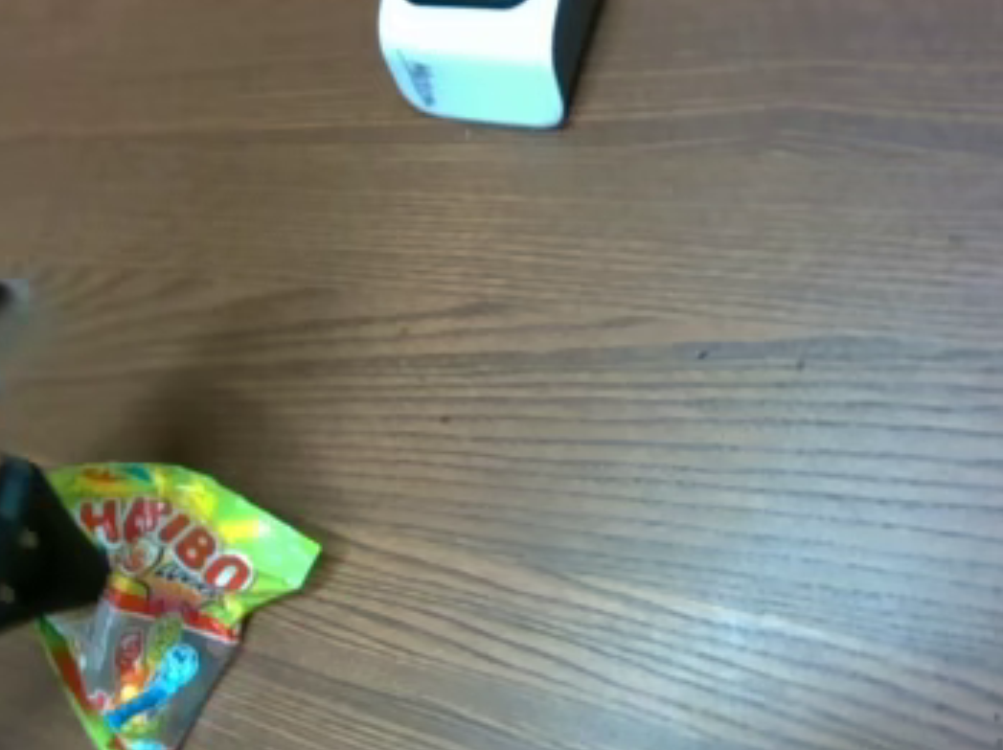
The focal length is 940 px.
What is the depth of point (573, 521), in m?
0.419
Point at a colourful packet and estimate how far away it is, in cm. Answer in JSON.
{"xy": [208, 558], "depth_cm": 45.5}
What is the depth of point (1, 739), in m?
0.533
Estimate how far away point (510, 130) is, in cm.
47.2
